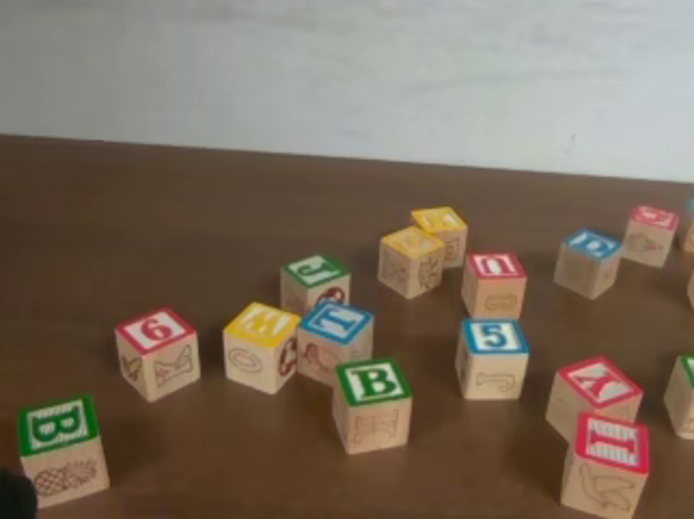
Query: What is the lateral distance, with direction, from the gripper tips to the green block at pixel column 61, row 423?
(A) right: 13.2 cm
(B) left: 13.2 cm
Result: B
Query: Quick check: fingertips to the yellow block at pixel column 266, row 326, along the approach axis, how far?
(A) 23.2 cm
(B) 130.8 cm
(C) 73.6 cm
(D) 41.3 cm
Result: A
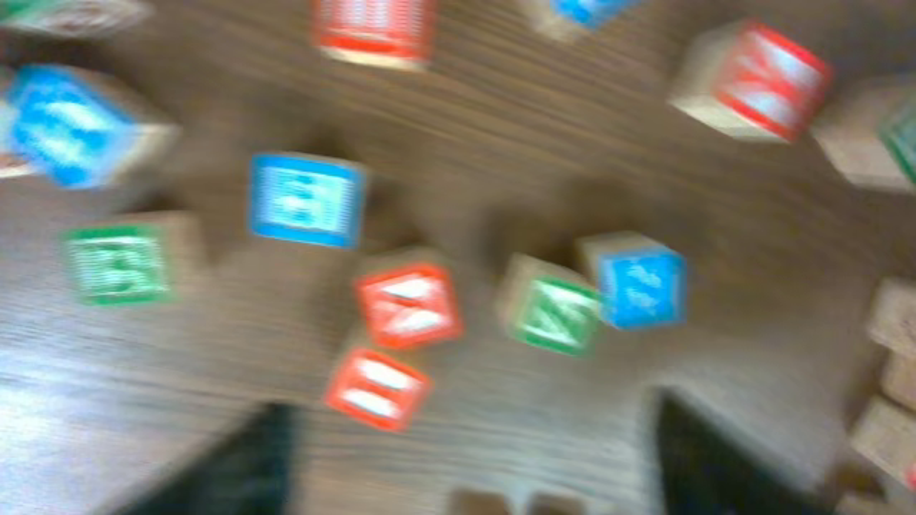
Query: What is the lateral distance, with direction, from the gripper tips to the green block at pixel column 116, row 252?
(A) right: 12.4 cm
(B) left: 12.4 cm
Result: B
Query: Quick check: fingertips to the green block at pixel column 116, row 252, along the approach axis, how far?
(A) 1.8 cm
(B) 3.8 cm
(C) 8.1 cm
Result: C
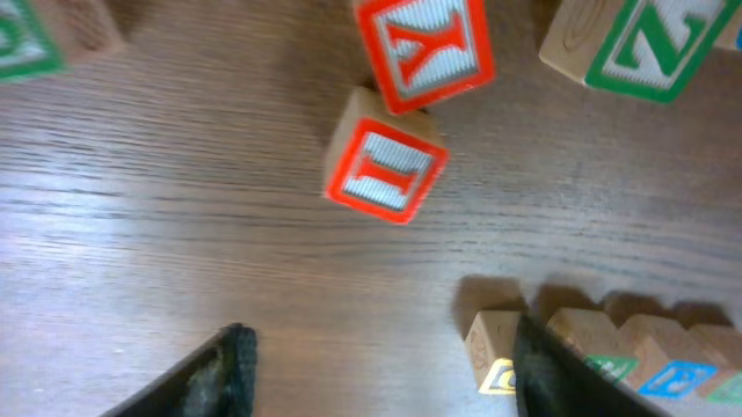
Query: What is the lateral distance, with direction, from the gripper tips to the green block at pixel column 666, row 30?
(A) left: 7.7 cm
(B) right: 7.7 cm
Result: B
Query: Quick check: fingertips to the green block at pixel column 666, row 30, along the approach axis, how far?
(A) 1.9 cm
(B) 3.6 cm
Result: B
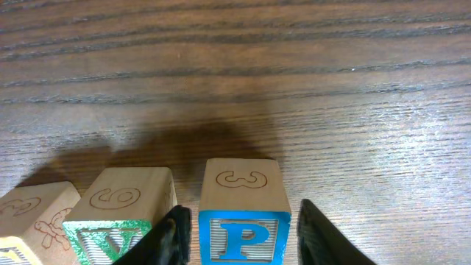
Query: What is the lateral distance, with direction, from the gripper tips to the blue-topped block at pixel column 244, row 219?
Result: Right: 0.4 cm
